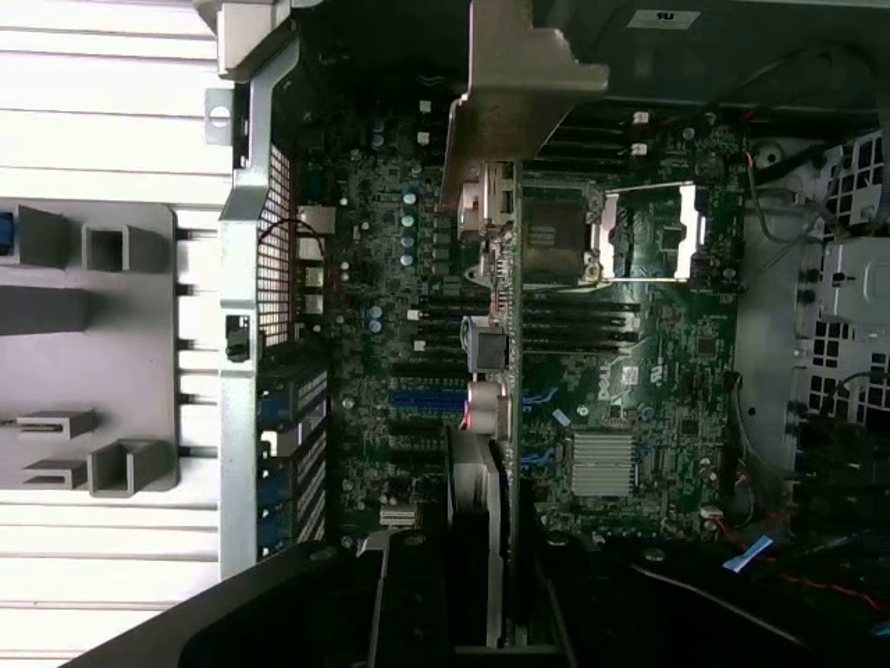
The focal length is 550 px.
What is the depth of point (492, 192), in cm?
12.9
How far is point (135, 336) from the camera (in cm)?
39.0
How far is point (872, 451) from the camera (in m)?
0.319
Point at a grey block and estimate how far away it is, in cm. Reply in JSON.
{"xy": [125, 466], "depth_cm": 38.2}
